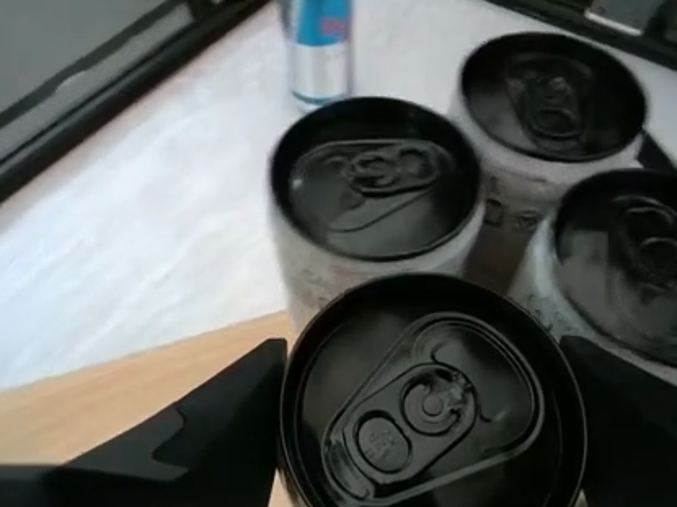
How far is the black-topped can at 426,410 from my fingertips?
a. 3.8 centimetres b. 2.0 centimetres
b
